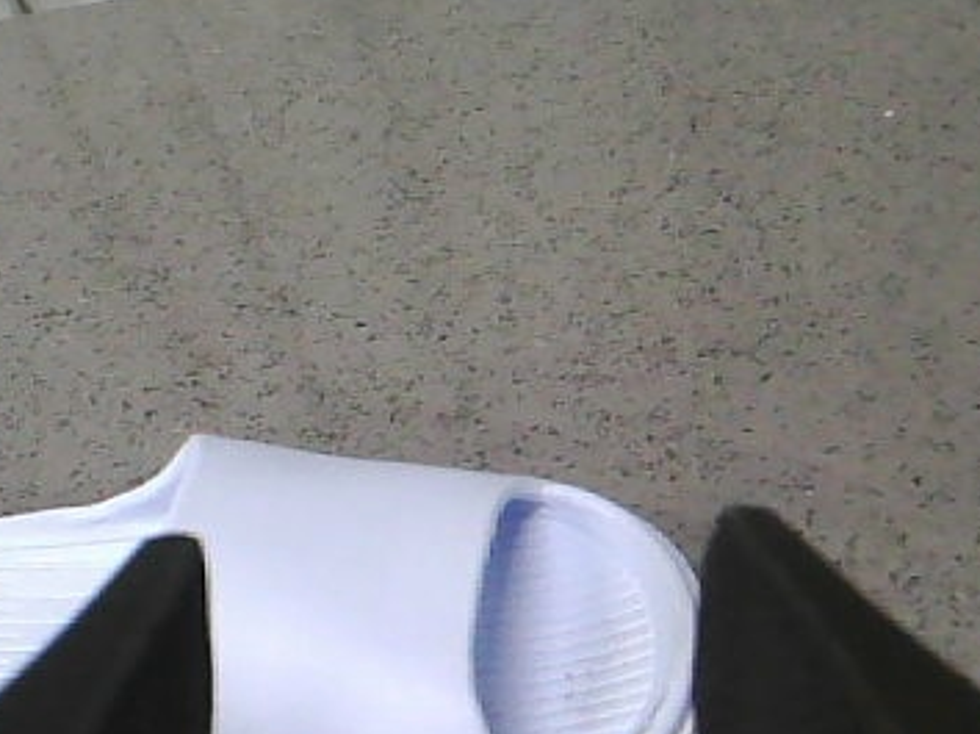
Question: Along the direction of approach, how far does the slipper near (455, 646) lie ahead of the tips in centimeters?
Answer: 14.4 cm

